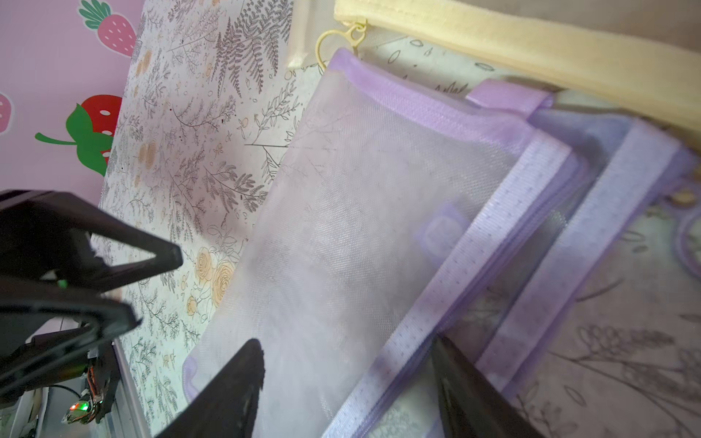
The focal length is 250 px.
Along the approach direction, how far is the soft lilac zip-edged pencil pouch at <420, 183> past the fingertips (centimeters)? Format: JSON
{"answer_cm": 4.3}
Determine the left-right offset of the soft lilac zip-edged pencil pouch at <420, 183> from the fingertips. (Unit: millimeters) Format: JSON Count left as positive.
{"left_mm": -32}
